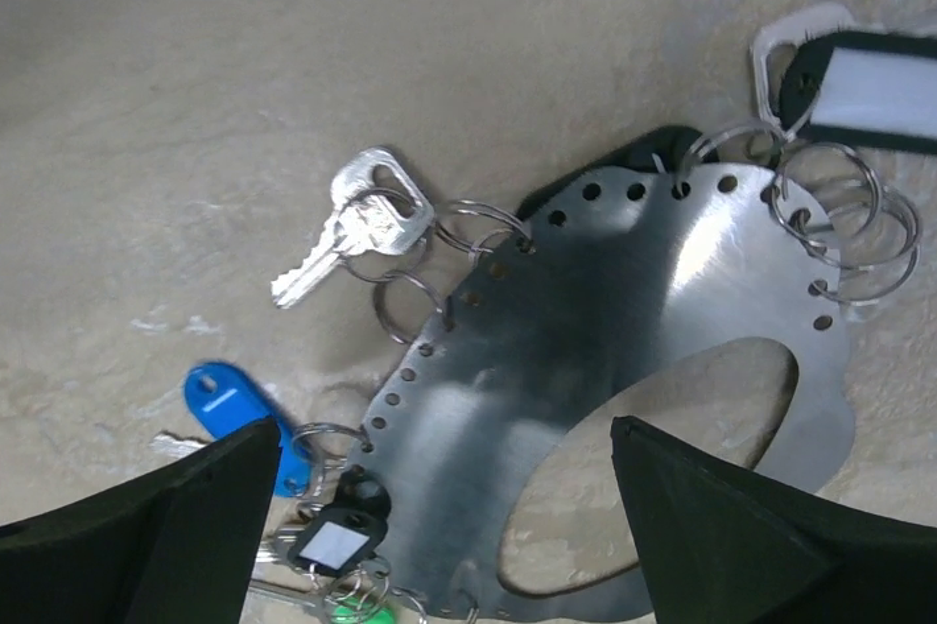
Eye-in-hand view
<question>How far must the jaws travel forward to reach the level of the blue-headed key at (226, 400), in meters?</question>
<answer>0.017 meters</answer>
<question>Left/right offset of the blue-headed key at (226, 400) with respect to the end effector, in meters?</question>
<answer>0.066 meters to the left</answer>
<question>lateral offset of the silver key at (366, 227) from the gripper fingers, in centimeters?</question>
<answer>2.0 centimeters to the left</answer>
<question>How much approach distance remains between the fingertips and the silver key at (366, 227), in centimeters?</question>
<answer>3.5 centimeters</answer>
